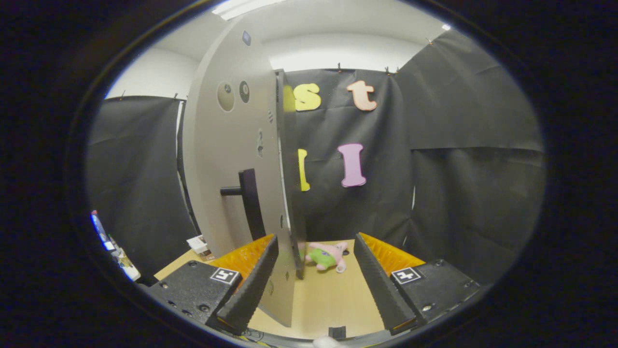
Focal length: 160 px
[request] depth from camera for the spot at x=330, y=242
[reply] 88.9 centimetres
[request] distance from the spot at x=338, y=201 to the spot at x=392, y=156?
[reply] 48.5 centimetres
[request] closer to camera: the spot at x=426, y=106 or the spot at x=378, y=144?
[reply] the spot at x=426, y=106
